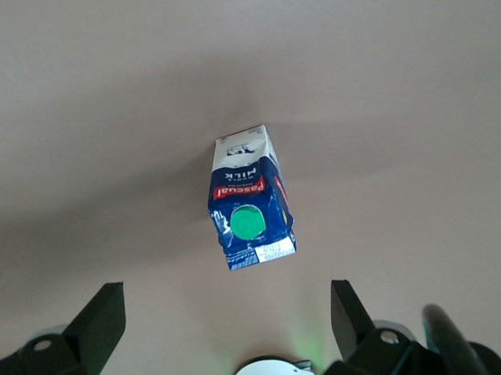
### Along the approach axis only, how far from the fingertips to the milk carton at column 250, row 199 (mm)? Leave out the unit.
176

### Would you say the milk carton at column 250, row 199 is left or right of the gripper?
right

